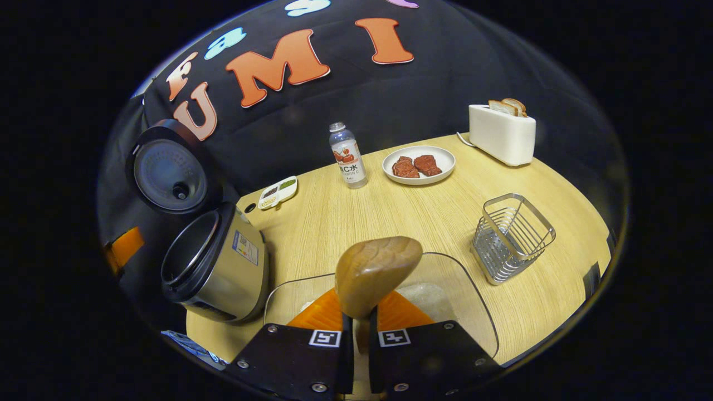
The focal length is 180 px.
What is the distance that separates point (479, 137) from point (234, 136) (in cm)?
92.2

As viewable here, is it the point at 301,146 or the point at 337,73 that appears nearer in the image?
the point at 337,73

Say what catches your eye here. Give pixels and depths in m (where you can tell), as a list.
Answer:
- clear tray (473, 312)
- wooden spoon (376, 273): 0.070 m

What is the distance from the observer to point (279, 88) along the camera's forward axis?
18.57 inches

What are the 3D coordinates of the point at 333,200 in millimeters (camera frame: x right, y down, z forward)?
(-68, -8, 479)

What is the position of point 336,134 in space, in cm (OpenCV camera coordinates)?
(-5.4, -18.6, 39.6)

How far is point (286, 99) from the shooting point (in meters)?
0.51

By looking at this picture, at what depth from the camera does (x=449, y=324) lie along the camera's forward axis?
0.06m

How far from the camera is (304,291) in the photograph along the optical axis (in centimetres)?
26.7

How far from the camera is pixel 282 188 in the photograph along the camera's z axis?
2.020 feet

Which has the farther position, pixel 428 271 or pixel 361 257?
pixel 428 271

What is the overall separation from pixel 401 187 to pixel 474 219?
204 mm

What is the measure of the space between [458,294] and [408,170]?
360 millimetres

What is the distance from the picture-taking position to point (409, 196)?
0.40 meters

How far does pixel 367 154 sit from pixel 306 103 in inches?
12.85

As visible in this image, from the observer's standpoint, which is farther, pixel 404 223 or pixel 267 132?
pixel 267 132

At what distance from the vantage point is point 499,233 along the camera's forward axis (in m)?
0.15

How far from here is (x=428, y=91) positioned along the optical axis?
0.53m
